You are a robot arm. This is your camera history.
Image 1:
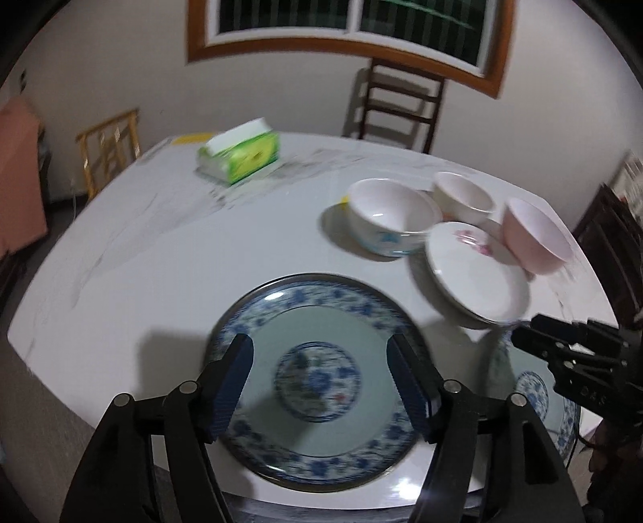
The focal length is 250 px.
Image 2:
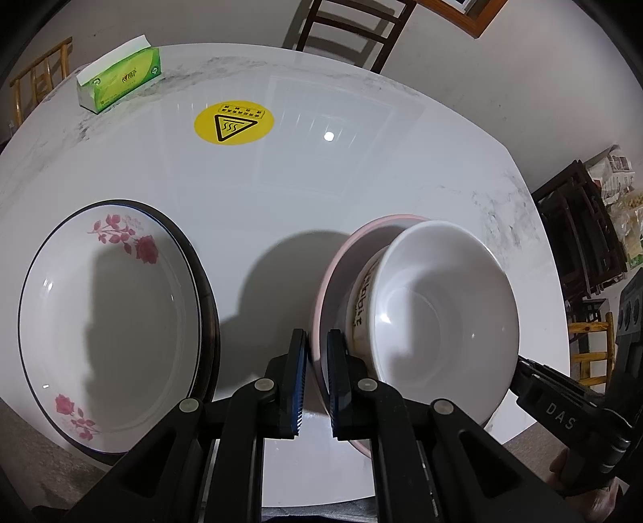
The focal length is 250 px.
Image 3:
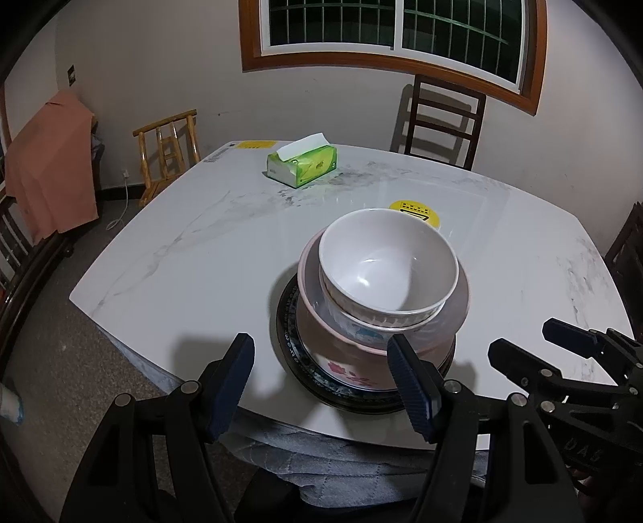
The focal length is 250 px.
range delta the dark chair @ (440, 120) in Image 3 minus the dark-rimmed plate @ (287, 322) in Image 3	69.7 cm
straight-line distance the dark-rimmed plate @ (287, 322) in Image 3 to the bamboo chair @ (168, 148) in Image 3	152.3 cm
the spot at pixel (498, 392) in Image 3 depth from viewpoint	21.1 cm
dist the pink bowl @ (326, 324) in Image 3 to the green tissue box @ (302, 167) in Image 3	38.6 cm
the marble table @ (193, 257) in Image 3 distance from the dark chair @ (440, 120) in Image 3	123.3 cm
